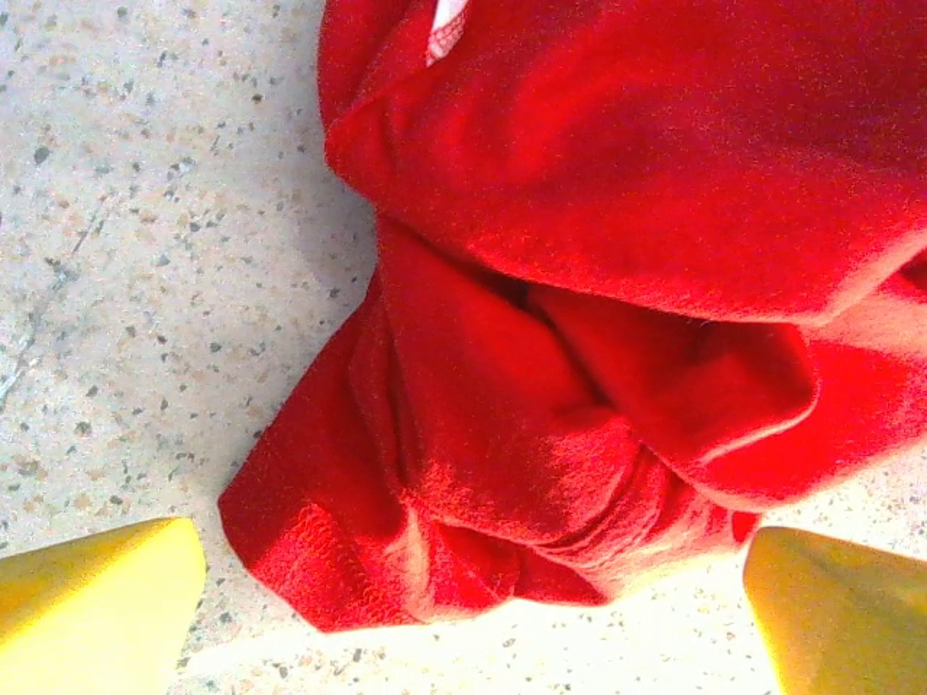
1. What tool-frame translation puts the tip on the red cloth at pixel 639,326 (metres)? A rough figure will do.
0.04 m to the right, 0.02 m up and 0.05 m forward
